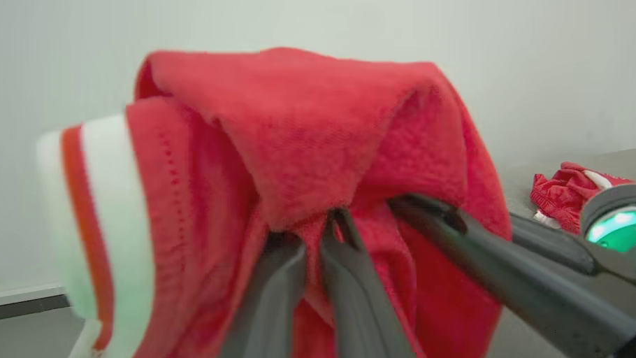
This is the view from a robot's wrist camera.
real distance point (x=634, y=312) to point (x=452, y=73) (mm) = 800
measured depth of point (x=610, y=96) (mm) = 1088
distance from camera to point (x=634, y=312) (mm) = 99
